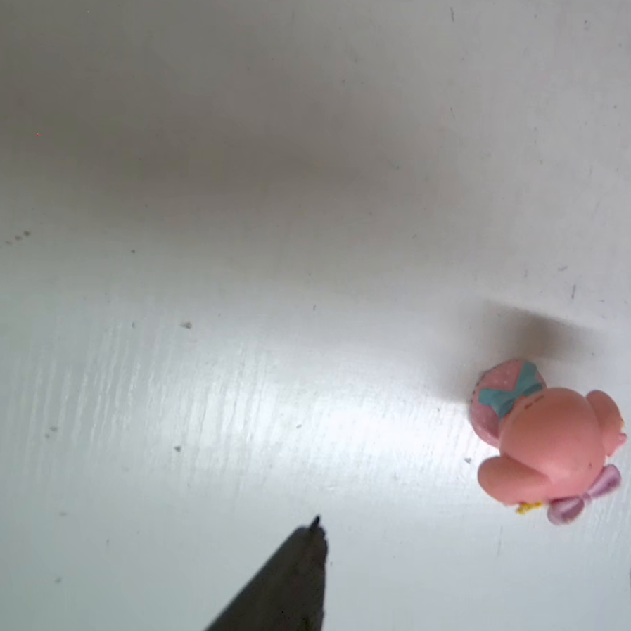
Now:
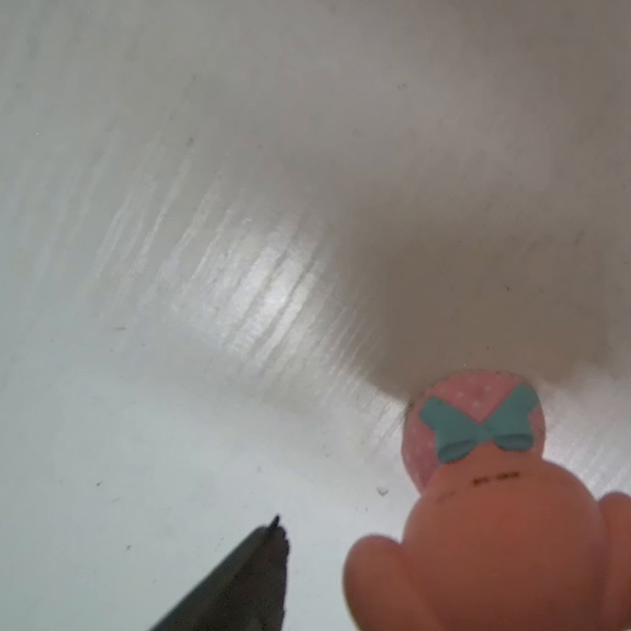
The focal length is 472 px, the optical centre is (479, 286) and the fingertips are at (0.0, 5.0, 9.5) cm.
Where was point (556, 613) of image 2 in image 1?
[583, 451]
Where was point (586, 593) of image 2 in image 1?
[593, 436]
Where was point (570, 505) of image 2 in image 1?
[570, 397]
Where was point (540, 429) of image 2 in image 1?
[543, 382]
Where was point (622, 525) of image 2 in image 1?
[601, 404]
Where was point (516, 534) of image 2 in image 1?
[551, 417]
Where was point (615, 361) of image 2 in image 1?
[568, 330]
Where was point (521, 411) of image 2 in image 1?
[530, 375]
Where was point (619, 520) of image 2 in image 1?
[599, 401]
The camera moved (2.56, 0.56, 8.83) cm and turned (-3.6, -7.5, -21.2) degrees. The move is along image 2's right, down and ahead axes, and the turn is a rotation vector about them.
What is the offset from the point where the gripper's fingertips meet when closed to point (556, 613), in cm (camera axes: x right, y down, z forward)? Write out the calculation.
In image 1: (583, 451)
Lens distortion: small
Without the rotation = (583, 451) rotated by (3.6, 7.5, 21.2) degrees = (583, 461)
Parallax in y = 461 - 613 = -152 px
Pixels from centre = 461 - 286 = 175 px
Depth = (focal length * move down - pixels from centre * move ahead) / parallax = (472 * 0.56 - 175 * 8.83) / (-152) = (264.32 - 1545.25) / (-152) = -1280.93 / (-152) = 8.4 cm
Right of the camera ~ 1.4 cm
Down from the camera ~ 5.4 cm
From the fingertips = (right, down, depth) - fingertips = (1.4, 5.4, 8.4) - (0.0, 5.0, 9.5) = (1.4, 0.4, -1.1) cm
If I closed now, would that point be between the fingertips? yes
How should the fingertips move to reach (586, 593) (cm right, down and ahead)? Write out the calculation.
In image 1: (593, 436)
Lens distortion: small
Without the rotation = (593, 436) rotated by (3.6, 7.5, 21.2) degrees = (598, 451)
Parallax in y = 451 - 593 = -142 px
Pixels from centre = 451 - 286 = 165 px
Depth = (focal length * move down - pixels from centre * move ahead) / parallax = (472 * 0.56 - 165 * 8.83) / (-142) = (264.32 - 1456.95) / (-142) = -1192.63 / (-142) = 8.4 cm
Right of the camera ~ 1.9 cm
Down from the camera ~ 5.1 cm
From the fingertips = (right, down, depth) - fingertips = (1.9, 5.1, 8.4) - (0.0, 5.0, 9.5) = (1.9, 0.1, -1.1) cm
If I closed now, would that point be between the fingertips? yes
